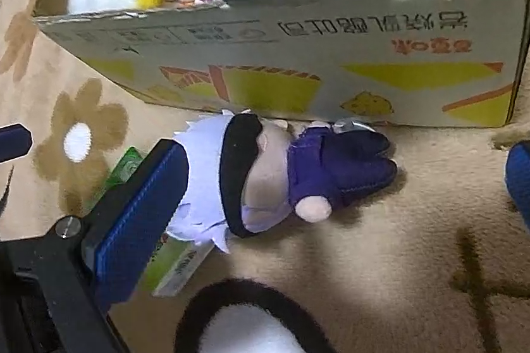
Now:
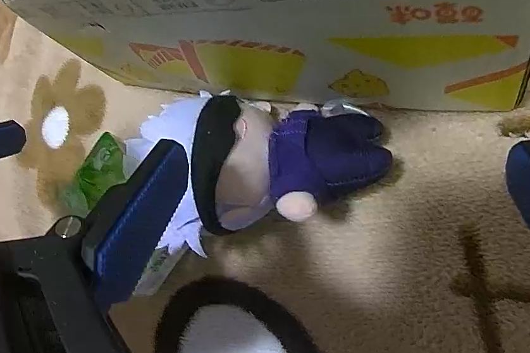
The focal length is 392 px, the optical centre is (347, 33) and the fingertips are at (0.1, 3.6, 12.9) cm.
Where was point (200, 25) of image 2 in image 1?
[230, 53]
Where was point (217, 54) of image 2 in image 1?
[242, 77]
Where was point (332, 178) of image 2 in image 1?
[344, 185]
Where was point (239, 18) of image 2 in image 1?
[266, 48]
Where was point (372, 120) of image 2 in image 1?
[379, 136]
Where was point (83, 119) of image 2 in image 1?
[106, 135]
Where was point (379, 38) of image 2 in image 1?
[385, 65]
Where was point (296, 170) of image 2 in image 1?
[312, 178]
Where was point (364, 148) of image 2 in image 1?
[372, 159]
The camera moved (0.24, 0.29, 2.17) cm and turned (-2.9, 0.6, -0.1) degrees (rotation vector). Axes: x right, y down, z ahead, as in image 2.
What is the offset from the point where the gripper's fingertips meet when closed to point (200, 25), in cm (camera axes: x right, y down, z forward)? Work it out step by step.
Match in image 1: (230, 53)
Lens distortion: too large to triangulate
Depth ≈ 12.1 cm
Right of the camera ≈ -4.8 cm
Down from the camera ≈ -0.2 cm
Offset = (right, down, depth) − fingertips = (-4.8, -0.2, 12.1) − (0.1, 3.6, 12.9) = (-4.9, -3.8, -0.8) cm
Between the fingers? no
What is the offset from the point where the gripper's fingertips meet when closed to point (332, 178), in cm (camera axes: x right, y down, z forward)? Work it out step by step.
Match in image 1: (344, 185)
Lens distortion: too large to triangulate
Depth ≈ 13.3 cm
Right of the camera ≈ -0.6 cm
Down from the camera ≈ 5.2 cm
Offset = (right, down, depth) − fingertips = (-0.6, 5.2, 13.3) − (0.1, 3.6, 12.9) = (-0.7, 1.6, 0.4) cm
Between the fingers? maybe
